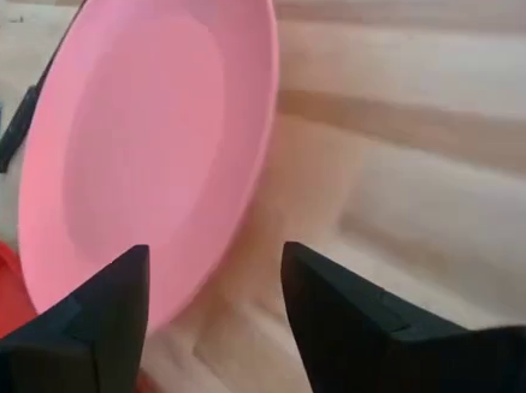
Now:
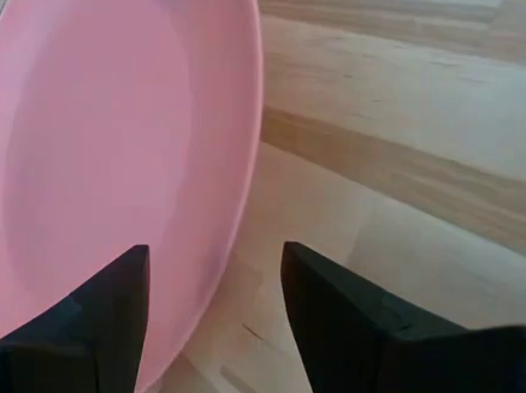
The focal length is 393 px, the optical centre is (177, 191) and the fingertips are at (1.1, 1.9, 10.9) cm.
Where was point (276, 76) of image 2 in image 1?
[289, 64]
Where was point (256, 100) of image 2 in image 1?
[271, 95]
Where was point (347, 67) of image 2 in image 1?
[343, 50]
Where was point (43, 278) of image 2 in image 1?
[97, 256]
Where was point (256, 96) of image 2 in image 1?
[271, 92]
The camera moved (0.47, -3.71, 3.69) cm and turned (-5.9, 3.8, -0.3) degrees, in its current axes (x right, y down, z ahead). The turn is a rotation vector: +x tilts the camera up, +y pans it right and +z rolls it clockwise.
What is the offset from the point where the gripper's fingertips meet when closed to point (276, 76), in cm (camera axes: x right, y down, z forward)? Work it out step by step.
Match in image 1: (289, 64)
Lens distortion: small
Corrected for the turn = (289, 64) rotated by (5.9, -3.8, 0.3) degrees = (266, 21)
Shift in y = 21 - 76 = -55 px
Pixels from centre = 21 - 191 = -170 px
Depth = (focal length * move down - pixels from centre * move ahead) / shift = (393 * (-3.71) - (-170) * 3.69) / (-55) = (-1458.03 - (-627.3)) / (-55) = -830.73 / (-55) = 15.1 cm
Right of the camera = (x - centre x) * depth / focal length = (276 - 177) * 15.1 / 393 = 3.8 cm
Down from the camera = (y - centre y) * depth / focal length = (76 - 191) * 15.1 / 393 = -4.4 cm
From the fingertips = (right, down, depth) - fingertips = (3.8, -4.4, 15.1) - (1.1, 1.9, 10.9) = (2.7, -6.3, 4.2) cm
Would the fingertips close on that exact spot? no
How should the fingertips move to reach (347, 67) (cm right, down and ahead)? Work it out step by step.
Match in image 1: (343, 50)
Lens distortion: small
Corrected for the turn = (343, 50) rotated by (5.9, -3.8, 0.3) degrees = (320, 8)
Shift in y = 8 - 67 = -59 px
Pixels from centre = 8 - 191 = -183 px
Depth = (focal length * move down - pixels from centre * move ahead) / shift = (393 * (-3.71) - (-183) * 3.69) / (-59) = (-1458.03 - (-675.27)) / (-59) = -782.76 / (-59) = 13.3 cm
Right of the camera = (x - centre x) * depth / focal length = (347 - 177) * 13.3 / 393 = 5.8 cm
Down from the camera = (y - centre y) * depth / focal length = (67 - 191) * 13.3 / 393 = -4.2 cm
From the fingertips = (right, down, depth) - fingertips = (5.8, -4.2, 13.3) - (1.1, 1.9, 10.9) = (4.7, -6.1, 2.4) cm
Would the fingertips close on that exact spot? no
